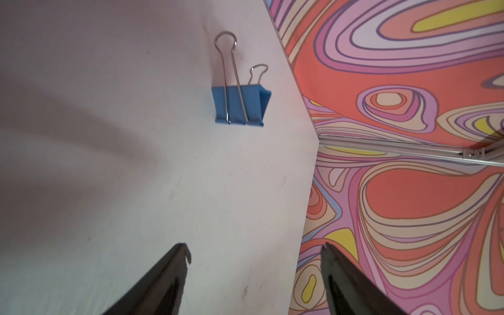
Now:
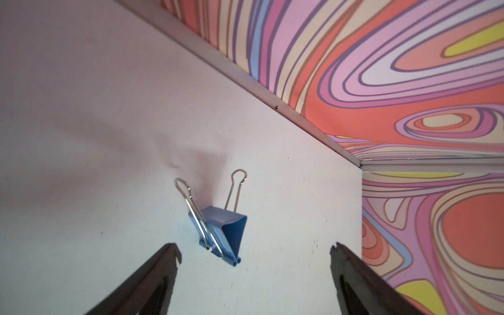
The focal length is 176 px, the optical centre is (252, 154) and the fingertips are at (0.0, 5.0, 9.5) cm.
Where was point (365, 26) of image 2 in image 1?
out of view
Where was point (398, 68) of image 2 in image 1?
[380, 33]
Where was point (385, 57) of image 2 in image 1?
[375, 18]
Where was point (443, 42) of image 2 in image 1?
[417, 15]
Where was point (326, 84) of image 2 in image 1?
[324, 33]
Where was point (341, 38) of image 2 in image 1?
out of view
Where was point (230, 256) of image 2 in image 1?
[256, 119]
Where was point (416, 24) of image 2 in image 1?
out of view
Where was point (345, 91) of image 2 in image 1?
[336, 47]
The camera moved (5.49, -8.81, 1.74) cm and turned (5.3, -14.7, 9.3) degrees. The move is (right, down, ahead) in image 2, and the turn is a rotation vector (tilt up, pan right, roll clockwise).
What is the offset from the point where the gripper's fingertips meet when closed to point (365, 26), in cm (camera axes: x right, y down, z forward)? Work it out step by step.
Same point in image 1: out of view, so can't triangulate
Estimated depth ~ 16.9 cm
Right of the camera ~ 10.8 cm
Down from the camera ~ -11.5 cm
From the fingertips = (right, down, depth) - fingertips = (10.8, -11.5, 16.9) - (0.0, 5.0, 9.5) = (10.8, -16.5, 7.4) cm
Would closing now pinch that exact spot? no
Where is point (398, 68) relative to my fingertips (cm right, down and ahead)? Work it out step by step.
Same point in image 1: (380, 33)
Lens distortion: small
Corrected for the turn = (380, 33) rotated by (-5.3, 14.7, -9.3) degrees = (426, 5)
Disparity in y = 5 - 68 = -63 px
Pixels from centre = 5 - 154 = -149 px
Depth = (focal length * move down - pixels from centre * move ahead) / disparity = (176 * (-8.81) - (-149) * 1.74) / (-63) = (-1550.56 - (-259.26)) / (-63) = -1291.3 / (-63) = 20.5 cm
Right of the camera ~ 17.0 cm
Down from the camera ~ -9.3 cm
From the fingertips = (right, down, depth) - fingertips = (17.0, -9.3, 20.5) - (0.0, 5.0, 9.5) = (17.0, -14.3, 11.0) cm
Would closing now pinch that exact spot? no
